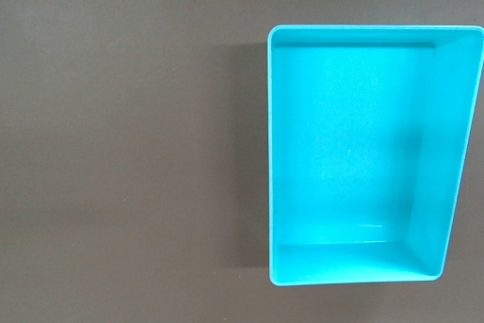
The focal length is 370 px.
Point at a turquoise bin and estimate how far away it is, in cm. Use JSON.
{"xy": [371, 104], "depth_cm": 51.5}
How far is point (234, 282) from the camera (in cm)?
60.7
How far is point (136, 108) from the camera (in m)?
0.499
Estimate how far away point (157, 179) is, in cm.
53.7
